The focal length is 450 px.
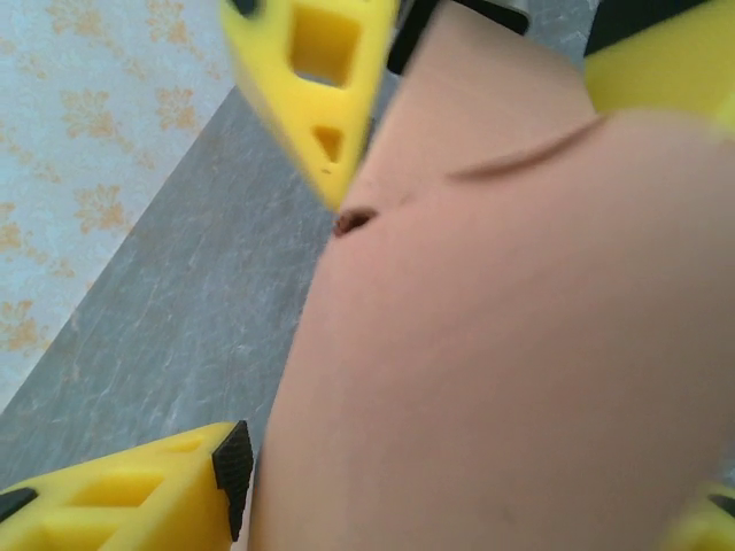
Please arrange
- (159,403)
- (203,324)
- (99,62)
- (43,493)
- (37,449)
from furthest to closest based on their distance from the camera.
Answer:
(99,62) > (37,449) > (203,324) > (159,403) > (43,493)

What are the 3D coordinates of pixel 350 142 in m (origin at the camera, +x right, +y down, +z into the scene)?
(-0.002, -0.023, 0.078)

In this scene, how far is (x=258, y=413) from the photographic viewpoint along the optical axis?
9.95 inches

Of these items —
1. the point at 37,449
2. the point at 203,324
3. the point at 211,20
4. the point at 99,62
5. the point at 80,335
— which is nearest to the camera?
the point at 203,324

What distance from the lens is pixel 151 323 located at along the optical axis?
0.365 metres

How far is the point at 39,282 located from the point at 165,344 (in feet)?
0.654

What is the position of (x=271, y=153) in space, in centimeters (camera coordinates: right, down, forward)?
(-8.3, -11.3, 41.4)

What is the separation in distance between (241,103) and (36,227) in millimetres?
249

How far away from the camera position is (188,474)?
0.222ft

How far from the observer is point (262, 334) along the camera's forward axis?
287 mm

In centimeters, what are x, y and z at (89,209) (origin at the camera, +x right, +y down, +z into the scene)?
(-28.1, -6.9, 46.1)

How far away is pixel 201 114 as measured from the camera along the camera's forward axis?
1.779ft

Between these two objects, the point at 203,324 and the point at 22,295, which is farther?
the point at 22,295

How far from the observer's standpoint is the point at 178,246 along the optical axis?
0.410 meters

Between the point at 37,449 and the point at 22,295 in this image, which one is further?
the point at 22,295

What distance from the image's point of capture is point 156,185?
20.05 inches

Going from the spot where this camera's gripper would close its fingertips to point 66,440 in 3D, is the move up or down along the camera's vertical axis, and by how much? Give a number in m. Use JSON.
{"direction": "down", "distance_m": 0.089}

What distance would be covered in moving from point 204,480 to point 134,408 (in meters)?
0.287

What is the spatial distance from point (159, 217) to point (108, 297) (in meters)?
0.096

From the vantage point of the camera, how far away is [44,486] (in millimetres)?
65

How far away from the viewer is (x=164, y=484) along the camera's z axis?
6.5 centimetres

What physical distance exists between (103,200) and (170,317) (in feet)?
0.664

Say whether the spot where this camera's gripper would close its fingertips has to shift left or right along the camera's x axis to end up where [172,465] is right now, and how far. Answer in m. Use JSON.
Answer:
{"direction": "left", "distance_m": 0.031}

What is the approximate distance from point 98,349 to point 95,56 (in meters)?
0.295

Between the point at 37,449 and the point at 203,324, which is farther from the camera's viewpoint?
the point at 37,449

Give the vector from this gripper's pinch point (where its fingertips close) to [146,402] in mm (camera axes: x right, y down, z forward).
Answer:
(-151, 53, 218)

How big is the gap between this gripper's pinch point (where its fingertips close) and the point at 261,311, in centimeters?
21.7
